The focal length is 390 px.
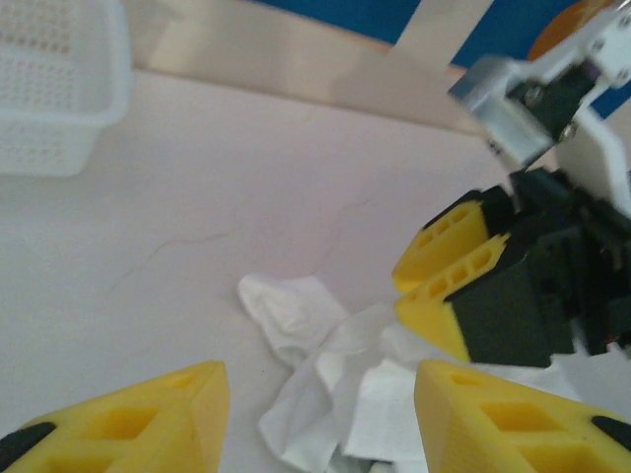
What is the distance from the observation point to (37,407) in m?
0.26

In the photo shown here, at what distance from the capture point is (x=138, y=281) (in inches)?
13.68

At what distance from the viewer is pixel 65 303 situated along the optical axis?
1.021ft

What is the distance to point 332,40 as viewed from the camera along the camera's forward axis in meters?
0.58

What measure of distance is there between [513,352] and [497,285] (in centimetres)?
3.6

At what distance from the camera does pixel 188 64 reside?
54.9 cm

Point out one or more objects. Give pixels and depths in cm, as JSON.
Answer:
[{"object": "shirt", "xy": [296, 317], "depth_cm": 35.9}]

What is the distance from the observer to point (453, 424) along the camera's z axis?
0.228ft

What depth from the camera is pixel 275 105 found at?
1.992ft

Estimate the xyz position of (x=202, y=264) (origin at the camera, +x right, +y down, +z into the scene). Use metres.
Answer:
(-0.112, 0.028, 0.384)

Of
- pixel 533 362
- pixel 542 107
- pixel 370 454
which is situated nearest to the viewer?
pixel 542 107

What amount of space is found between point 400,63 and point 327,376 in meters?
0.56

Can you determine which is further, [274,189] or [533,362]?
[274,189]

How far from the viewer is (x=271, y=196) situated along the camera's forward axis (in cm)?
48.2

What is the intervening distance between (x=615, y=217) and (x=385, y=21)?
53.8cm

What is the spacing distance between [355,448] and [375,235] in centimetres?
31.5

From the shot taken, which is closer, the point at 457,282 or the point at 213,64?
the point at 457,282

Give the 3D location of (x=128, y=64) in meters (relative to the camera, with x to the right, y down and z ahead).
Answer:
(-0.175, -0.160, 0.359)
